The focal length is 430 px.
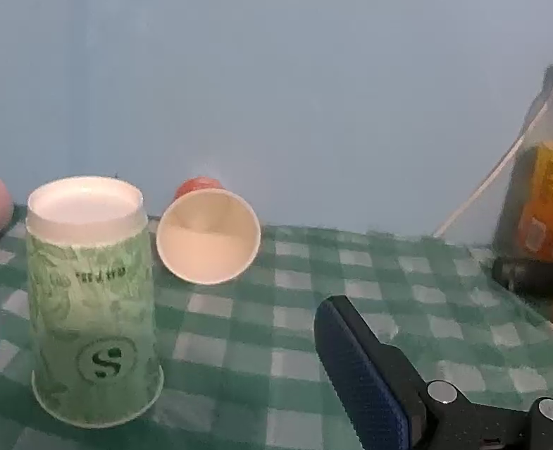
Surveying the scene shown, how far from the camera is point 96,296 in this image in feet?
0.605

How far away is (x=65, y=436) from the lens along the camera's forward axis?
0.204 metres

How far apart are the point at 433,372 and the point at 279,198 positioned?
245mm

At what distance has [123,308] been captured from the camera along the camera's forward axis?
19.6cm

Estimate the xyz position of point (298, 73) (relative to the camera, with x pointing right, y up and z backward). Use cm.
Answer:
(2.6, 14.6, -41.0)

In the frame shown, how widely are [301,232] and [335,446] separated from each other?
27.2 cm

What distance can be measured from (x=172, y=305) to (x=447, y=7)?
392 mm

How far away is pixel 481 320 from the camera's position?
1.201 ft

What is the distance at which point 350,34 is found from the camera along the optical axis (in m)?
0.395

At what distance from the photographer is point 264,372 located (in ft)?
0.941

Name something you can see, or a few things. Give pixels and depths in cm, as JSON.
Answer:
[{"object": "orange paper cup", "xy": [208, 232], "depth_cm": 41.7}, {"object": "green patterned paper cup", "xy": [95, 306], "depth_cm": 18.6}, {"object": "table", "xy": [246, 433], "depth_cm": 23.7}]

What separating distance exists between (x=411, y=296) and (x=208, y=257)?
0.639 ft

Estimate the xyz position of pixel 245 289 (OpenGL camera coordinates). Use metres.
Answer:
(-0.026, -0.055, -0.373)

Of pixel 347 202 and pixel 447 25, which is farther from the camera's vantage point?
pixel 347 202

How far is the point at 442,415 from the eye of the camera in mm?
76

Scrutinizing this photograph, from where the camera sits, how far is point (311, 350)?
314 mm

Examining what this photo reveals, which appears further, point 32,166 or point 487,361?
point 32,166
